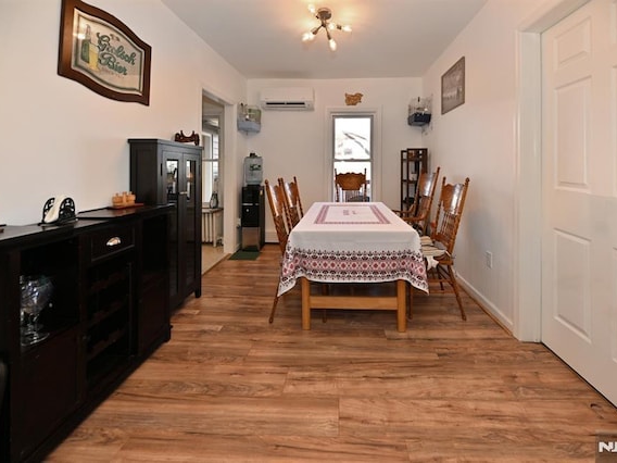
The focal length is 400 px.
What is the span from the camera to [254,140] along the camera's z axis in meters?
6.31

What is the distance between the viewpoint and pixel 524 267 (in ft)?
8.56

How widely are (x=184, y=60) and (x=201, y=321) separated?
2451mm

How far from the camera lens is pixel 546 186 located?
2501mm

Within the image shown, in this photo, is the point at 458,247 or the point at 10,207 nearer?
the point at 10,207

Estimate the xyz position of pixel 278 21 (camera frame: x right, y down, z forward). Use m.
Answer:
(-0.28, -1.95, 3.76)

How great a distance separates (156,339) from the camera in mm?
2555

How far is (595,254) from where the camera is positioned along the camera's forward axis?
2.00 meters

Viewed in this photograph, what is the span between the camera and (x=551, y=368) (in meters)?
2.25

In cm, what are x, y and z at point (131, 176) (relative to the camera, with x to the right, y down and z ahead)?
(-128, -40, 295)

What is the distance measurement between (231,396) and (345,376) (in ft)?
2.03

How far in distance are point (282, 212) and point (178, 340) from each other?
1.42 meters

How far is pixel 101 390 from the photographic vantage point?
194cm

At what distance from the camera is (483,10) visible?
11.0ft

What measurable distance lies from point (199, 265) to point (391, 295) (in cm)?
175

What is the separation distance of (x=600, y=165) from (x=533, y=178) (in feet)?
1.94

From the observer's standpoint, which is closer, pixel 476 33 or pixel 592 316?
pixel 592 316

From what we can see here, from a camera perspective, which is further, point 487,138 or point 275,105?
point 275,105

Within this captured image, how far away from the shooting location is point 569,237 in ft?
7.39

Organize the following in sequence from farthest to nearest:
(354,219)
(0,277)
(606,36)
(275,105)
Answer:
1. (275,105)
2. (354,219)
3. (606,36)
4. (0,277)

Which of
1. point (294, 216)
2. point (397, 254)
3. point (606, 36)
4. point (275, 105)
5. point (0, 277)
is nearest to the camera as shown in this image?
point (0, 277)

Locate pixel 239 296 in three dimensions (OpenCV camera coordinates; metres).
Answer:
(-0.64, 0.60, 3.74)

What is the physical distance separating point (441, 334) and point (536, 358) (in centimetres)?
59
